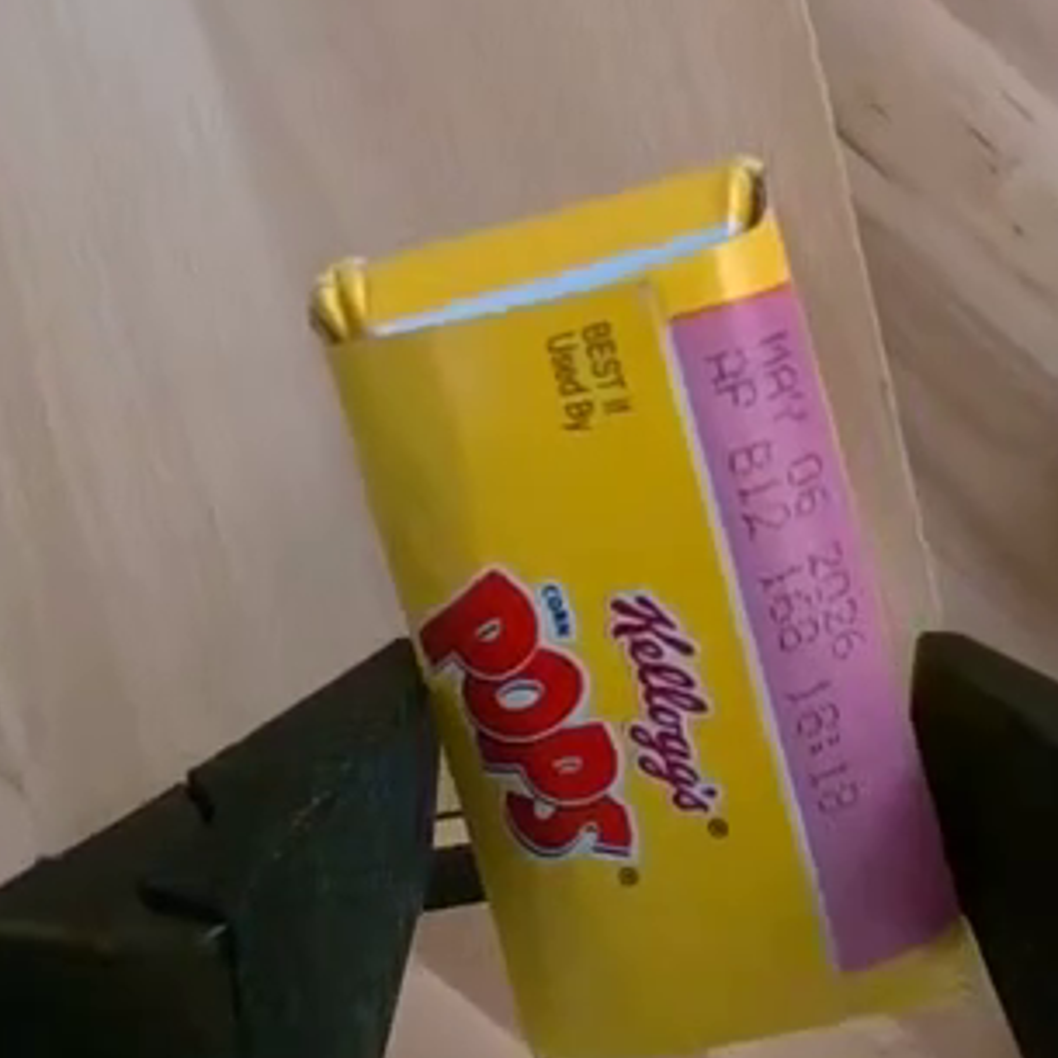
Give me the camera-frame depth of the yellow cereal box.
Roughly 82 mm

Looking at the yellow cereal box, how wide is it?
Roughly 36 mm

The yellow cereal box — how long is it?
Roughly 67 mm

